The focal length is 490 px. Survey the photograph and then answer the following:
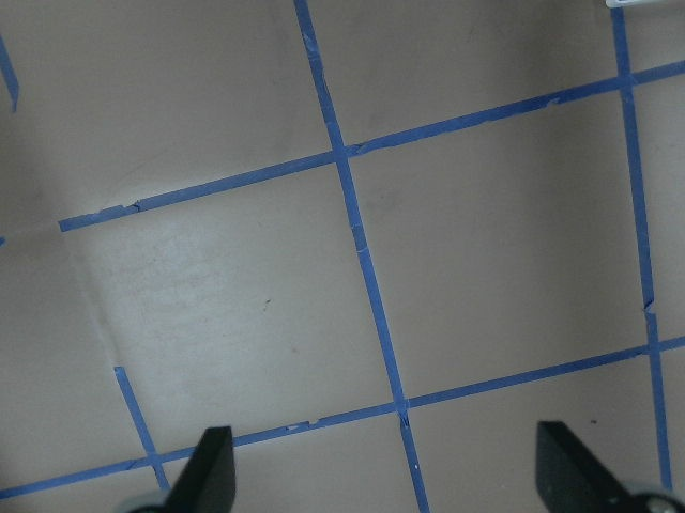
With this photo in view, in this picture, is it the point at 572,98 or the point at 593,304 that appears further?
the point at 593,304

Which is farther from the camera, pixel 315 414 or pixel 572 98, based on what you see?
pixel 315 414

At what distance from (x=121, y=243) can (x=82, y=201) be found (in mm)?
46

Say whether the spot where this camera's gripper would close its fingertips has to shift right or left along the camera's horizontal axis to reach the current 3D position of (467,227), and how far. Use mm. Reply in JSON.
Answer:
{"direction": "right", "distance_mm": 91}

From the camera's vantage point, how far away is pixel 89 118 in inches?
15.81

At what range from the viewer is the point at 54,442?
1.551 ft

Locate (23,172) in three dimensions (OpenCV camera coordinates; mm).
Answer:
(-272, -67, 411)

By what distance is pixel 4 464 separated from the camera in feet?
1.57

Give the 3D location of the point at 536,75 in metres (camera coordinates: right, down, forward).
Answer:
(0.150, -0.143, 0.395)

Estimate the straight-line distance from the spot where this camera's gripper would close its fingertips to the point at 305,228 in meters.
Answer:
0.28

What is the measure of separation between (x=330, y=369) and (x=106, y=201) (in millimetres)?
244

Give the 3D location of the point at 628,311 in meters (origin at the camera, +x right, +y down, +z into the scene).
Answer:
(0.251, 0.053, 0.443)

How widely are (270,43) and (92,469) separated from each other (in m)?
0.43

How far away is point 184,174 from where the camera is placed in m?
0.41

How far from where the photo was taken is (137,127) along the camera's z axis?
40.4 cm

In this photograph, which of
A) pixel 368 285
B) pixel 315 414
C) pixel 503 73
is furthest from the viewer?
pixel 315 414

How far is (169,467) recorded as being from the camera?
48.0 centimetres

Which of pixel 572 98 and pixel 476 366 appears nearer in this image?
pixel 572 98

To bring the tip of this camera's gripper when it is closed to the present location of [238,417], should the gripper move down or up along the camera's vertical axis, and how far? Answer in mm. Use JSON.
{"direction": "down", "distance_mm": 95}

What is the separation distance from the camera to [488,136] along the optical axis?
407mm

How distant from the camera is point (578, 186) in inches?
16.40

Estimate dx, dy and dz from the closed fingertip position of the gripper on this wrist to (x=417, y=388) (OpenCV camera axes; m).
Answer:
(0.053, 0.066, 0.302)

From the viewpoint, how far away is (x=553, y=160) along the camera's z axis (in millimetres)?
412

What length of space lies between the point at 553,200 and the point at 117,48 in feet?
1.24

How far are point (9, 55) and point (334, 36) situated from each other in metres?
0.26

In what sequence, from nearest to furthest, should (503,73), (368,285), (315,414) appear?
(503,73) < (368,285) < (315,414)

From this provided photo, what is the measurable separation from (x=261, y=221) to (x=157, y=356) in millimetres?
160
